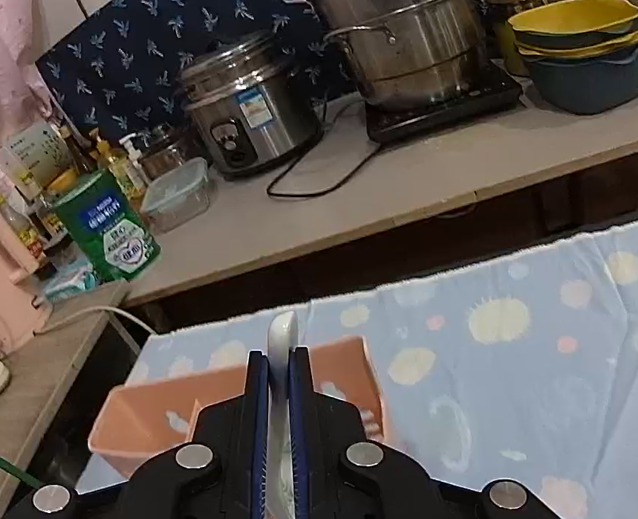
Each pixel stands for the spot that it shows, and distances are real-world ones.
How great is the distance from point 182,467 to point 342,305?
453 millimetres

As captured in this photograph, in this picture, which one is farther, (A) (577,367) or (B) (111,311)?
(B) (111,311)

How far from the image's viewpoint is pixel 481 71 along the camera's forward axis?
0.724 meters

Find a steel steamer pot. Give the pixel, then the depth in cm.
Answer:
(396, 13), 63.0 cm

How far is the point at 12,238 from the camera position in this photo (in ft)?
2.070

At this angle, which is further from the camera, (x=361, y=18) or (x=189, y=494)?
(x=361, y=18)

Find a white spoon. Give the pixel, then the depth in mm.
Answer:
(281,340), 124 mm

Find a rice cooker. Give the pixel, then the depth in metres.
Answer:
[252,109], 0.833 metres

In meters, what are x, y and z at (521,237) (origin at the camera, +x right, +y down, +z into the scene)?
(0.345, -0.036, 0.730)

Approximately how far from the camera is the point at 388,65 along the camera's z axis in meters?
0.698

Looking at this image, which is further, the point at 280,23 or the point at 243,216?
the point at 280,23

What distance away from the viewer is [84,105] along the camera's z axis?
1143 millimetres

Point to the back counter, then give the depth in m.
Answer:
(426, 184), 0.625 m

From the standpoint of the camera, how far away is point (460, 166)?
2.048 ft

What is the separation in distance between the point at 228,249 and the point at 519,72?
644 mm

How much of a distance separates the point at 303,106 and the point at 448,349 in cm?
65.2

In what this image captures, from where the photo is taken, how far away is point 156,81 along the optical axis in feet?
3.614

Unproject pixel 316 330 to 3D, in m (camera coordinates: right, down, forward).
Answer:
(-0.002, 0.078, 0.502)

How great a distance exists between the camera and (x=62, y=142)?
1.140 m

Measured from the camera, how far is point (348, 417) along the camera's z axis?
0.295 feet

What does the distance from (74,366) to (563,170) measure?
27.84 inches
